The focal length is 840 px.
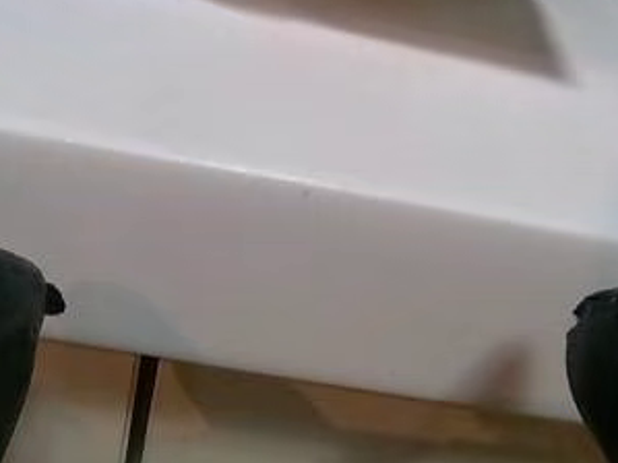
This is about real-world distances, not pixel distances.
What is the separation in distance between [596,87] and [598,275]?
0.174 feet

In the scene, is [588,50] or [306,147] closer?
[306,147]

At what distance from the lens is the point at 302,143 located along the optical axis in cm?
11.5

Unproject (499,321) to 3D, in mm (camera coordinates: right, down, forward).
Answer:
(27, 13, 122)

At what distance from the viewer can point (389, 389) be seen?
0.421 feet

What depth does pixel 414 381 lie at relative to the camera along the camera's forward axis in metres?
0.127

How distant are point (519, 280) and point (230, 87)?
0.050m

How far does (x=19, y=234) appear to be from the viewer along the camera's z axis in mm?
108

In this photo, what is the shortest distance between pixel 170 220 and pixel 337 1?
72mm

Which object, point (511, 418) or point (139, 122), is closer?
point (139, 122)

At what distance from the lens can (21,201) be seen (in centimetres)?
10.6

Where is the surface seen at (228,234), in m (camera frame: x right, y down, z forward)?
(-0.011, 0.000, 0.111)

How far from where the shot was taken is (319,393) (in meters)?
0.144

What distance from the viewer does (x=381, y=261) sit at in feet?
0.377

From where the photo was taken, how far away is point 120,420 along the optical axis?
0.149 meters

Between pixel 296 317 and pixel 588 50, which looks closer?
pixel 296 317

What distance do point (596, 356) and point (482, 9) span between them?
9.8 cm

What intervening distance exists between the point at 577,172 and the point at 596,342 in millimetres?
36

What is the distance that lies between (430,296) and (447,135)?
26mm

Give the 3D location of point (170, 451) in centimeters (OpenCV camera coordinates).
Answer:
(-2.6, 4.1, 15.5)

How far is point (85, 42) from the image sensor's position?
0.408ft
